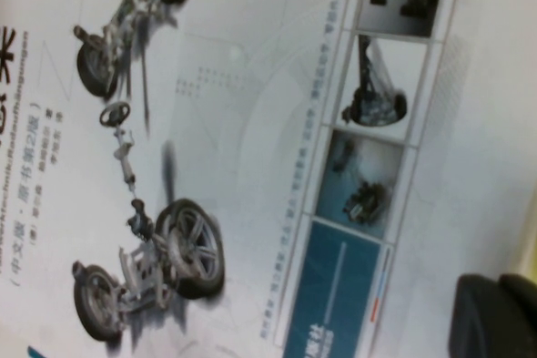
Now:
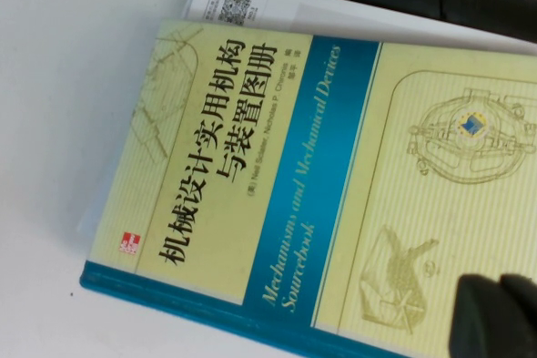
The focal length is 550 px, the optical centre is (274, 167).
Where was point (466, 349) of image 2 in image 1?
on the gripper
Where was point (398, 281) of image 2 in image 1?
out of view
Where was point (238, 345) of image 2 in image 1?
out of view
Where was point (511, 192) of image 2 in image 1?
out of view
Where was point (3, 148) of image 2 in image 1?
out of view
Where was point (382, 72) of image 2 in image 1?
out of view
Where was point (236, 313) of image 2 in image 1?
out of view
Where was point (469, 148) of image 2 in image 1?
out of view
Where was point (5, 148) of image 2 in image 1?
out of view
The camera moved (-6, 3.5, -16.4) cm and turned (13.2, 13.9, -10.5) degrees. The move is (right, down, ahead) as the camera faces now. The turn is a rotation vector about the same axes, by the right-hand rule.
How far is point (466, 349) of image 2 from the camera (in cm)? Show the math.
Same point in image 1: it moves with the camera, so can't triangulate
Depth by eye ≈ 10.8 cm
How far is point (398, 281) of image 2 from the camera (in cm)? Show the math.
Same point in image 1: out of view, so can't triangulate
Depth by eye ≈ 30.4 cm
